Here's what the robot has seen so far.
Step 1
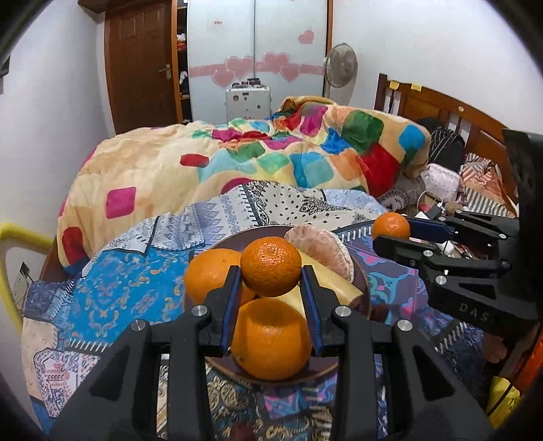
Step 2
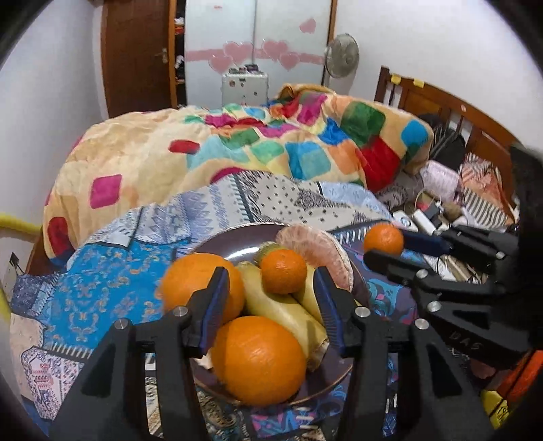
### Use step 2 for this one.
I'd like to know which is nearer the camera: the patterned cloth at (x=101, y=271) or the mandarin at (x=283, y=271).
Pretty sure it's the mandarin.

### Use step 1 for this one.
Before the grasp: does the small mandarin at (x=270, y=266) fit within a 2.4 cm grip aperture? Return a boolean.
False

